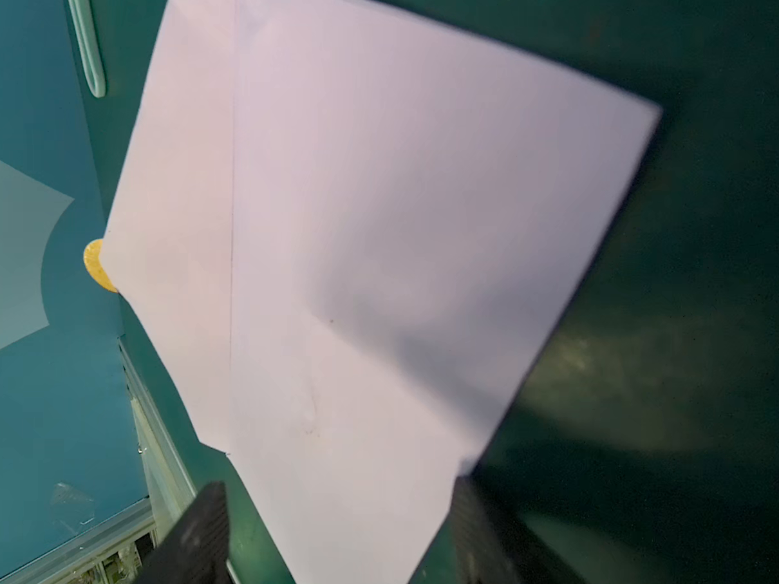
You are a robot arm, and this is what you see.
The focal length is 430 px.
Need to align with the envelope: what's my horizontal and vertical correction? To aim the arm at the envelope, jog it 0.9cm right and 6.2cm up.
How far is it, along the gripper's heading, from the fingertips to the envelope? The forward offset of the envelope from the gripper's fingertips along the tool axis is 3.1cm.
